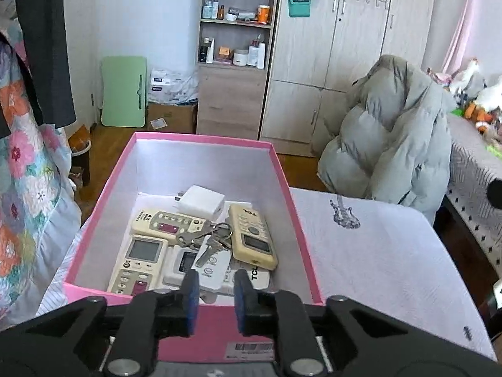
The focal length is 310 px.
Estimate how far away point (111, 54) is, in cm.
220.3
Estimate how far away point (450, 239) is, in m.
0.922
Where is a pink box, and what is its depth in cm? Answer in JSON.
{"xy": [159, 165], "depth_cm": 47.5}
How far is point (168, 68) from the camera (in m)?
2.247
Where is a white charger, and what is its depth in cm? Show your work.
Position in the image: (203, 203)
Endpoints: (181, 196), (221, 209)
Span in the image = √((221 − 181)² + (209 − 196)²) = 42 px
True span ≈ 6.2 cm
Depth = focal length × true span / span in the image = 310 × 6.2 / 42 = 45.8 cm
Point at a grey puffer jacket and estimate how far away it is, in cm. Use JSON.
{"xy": [382, 139], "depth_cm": 99.6}
